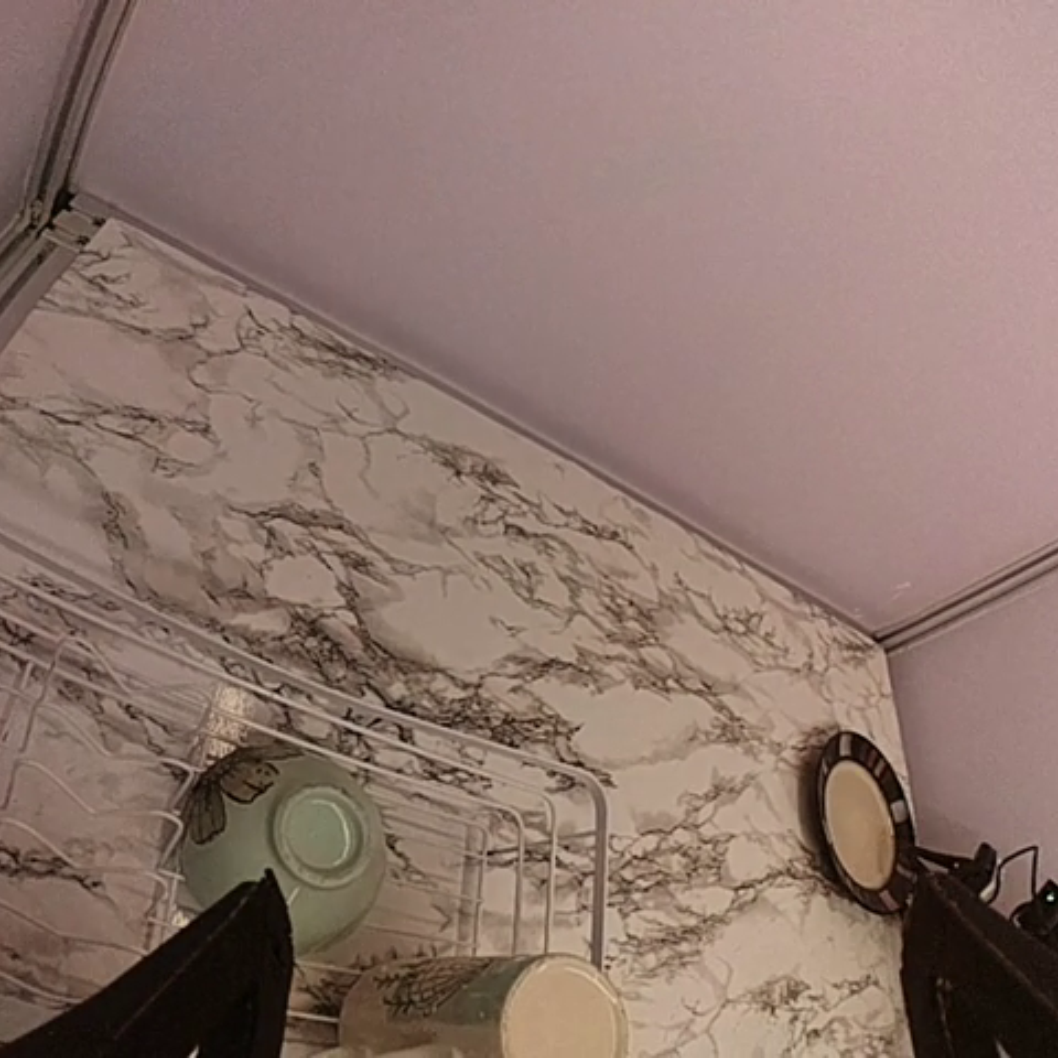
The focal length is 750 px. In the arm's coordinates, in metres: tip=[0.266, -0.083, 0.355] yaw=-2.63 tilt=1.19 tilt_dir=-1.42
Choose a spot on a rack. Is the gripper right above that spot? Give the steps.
Rack: at (51, 715)
Where the gripper would land: (156, 945)
Gap right in the image ≈ -0.084 m
Gap up in the image ≈ 0.107 m
Image right, in the arm's axes = (cos(yaw), sin(yaw)) = (cos(-2.63), sin(-2.63)) = (-0.872, -0.490)
Image up, in the arm's axes = (-sin(yaw), cos(yaw)) = (0.490, -0.872)
Move = gap right * image right + gap up * image up = -0.084 * (-0.872, -0.490) + 0.107 * (0.490, -0.872) = (0.126, -0.052) m
Goal = tip + move = (0.266, -0.083) + (0.126, -0.052) = (0.392, -0.135) m
Length of the move = sqrt(0.126^2 + (-0.052)^2) = 0.136 m
Lined up (within 0.02 m)? 0.136 >= 0.02, so no
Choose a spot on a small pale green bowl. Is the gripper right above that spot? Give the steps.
Small pale green bowl: at (276, 810)
Where the gripper would land: (156, 945)
Gap right in the image ≈ 0.034 m
Gap up in the image ≈ 0.074 m
Image right, in the arm's axes = (cos(yaw), sin(yaw)) = (cos(-2.63), sin(-2.63)) = (-0.872, -0.490)
Image up, in the arm's axes = (-sin(yaw), cos(yaw)) = (0.490, -0.872)
Move = gap right * image right + gap up * image up = 0.034 * (-0.872, -0.490) + 0.074 * (0.490, -0.872) = (0.007, -0.081) m
Goal = tip + move = (0.266, -0.083) + (0.007, -0.081) = (0.273, -0.164) m
Length of the move = sqrt(0.007^2 + (-0.081)^2) = 0.081 m
Lined up (within 0.02 m)? 0.081 >= 0.02, so no
